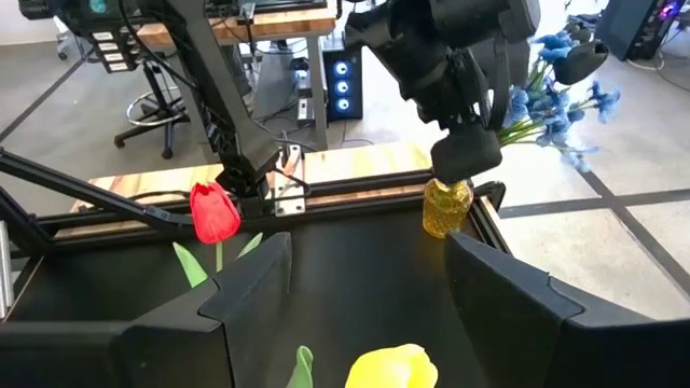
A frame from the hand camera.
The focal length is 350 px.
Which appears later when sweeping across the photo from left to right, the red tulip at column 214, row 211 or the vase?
The vase
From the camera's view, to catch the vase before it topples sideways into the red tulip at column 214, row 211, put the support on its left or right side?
Left
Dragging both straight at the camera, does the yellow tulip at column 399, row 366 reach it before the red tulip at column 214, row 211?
Yes
